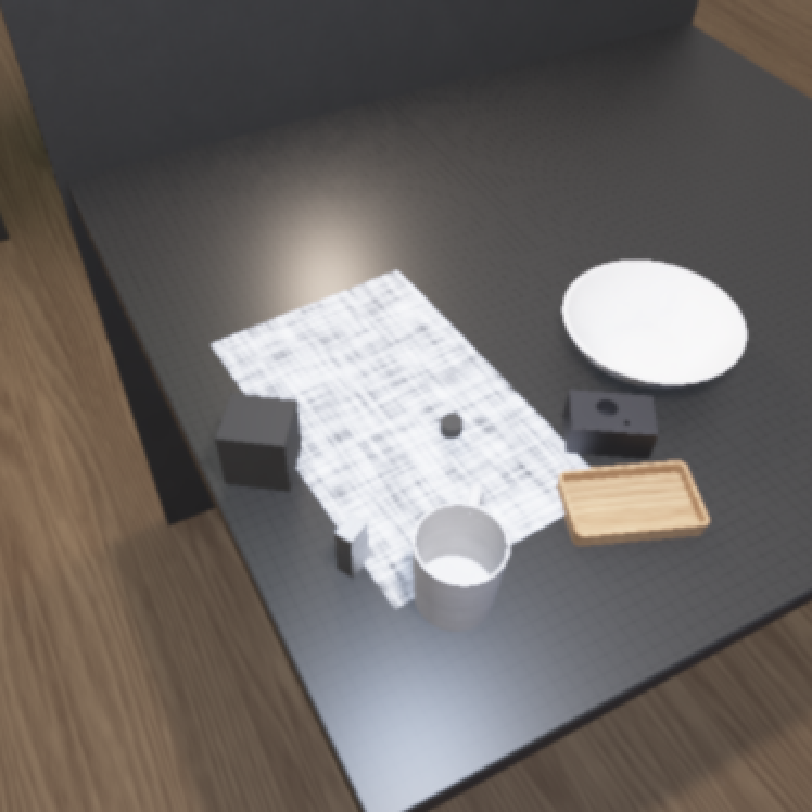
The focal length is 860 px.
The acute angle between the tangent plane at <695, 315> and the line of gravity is 47°.
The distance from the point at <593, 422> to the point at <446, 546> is 181 millimeters.
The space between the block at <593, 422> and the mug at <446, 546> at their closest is 116 millimeters.
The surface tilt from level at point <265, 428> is 0°.
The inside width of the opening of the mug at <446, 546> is 68 millimeters.
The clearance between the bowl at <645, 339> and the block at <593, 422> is 13 millimeters.
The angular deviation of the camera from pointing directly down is 42°.
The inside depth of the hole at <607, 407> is 15 millimeters.
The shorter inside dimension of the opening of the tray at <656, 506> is 62 millimeters.
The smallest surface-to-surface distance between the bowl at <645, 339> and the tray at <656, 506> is 73 millimeters.
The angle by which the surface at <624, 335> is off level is 0°.
